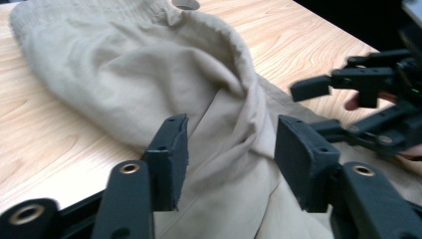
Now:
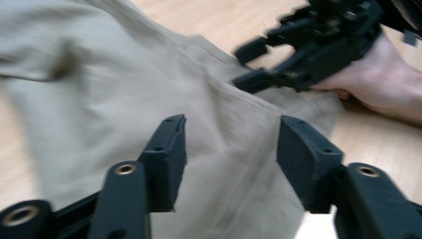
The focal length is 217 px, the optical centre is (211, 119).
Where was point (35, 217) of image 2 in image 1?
on the gripper
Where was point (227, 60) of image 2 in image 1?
[279, 98]
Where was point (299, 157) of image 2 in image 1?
on the gripper
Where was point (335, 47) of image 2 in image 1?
out of view
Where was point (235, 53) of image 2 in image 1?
[292, 95]
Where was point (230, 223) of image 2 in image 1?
out of view
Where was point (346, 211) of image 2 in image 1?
on the gripper
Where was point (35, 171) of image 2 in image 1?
hidden
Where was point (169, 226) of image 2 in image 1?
out of view
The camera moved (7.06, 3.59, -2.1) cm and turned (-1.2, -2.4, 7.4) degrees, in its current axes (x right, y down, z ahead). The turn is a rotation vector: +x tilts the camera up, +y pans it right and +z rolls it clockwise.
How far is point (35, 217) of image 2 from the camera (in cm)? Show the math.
Match in image 1: it moves with the camera, so can't triangulate
Depth by eye ≈ 5.1 cm
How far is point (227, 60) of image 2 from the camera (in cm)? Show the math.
Match in image 1: (279, 98)
Lens distortion: small
With the camera's turn undone = (279, 98) rotated by (1.2, 2.4, -7.4) degrees = (286, 84)
Disparity in x = 286 - 227 = 59 px
Pixels from centre = 286 - 211 = 75 px
Depth = (focal length × move right - pixels from centre × move ahead) / disparity = (217 × 7.06 - 75 × (-2.1)) / 59 = (1532.02 - (-157.5)) / 59 = 1689.52 / 59 = 28.6 cm
